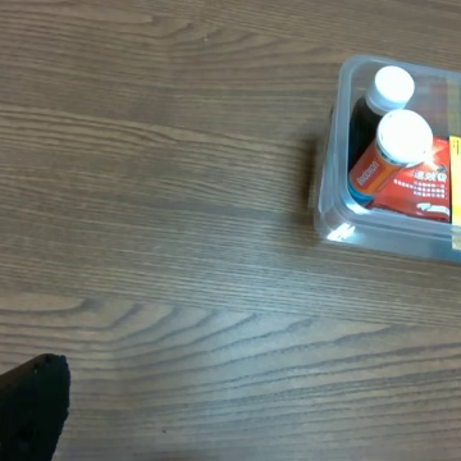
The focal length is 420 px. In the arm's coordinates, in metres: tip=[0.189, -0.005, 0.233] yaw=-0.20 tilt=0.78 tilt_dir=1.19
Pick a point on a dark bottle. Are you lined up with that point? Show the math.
Dark bottle: at (389, 91)
Where the gripper would land if it went straight down: (208, 368)
Offset right in the image ~ 0.110 m
Offset up in the image ~ 0.184 m
Image right, in the arm's axes = (cos(yaw), sin(yaw)) = (cos(-0.20), sin(-0.20)) = (0.980, -0.199)
Image up, in the arm's axes = (-sin(yaw), cos(yaw)) = (0.199, 0.980)
Move = offset right * image right + offset up * image up = 0.110 * (0.980, -0.199) + 0.184 * (0.199, 0.980) = (0.144, 0.158) m
New position = tip + move = (0.189, -0.005) + (0.144, 0.158) = (0.333, 0.153) m
Distance to move = sqrt(0.144**2 + 0.158**2) = 0.214 m
Lined up (within 0.02 m)? 0.214 >= 0.02, so no
